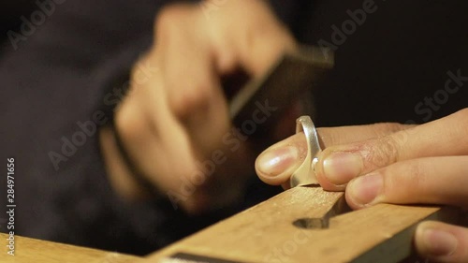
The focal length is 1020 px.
The distance between the camera and the silver ring comes out to 33.5 cm.
The estimate for the length of the silver ring is 2.2 cm.
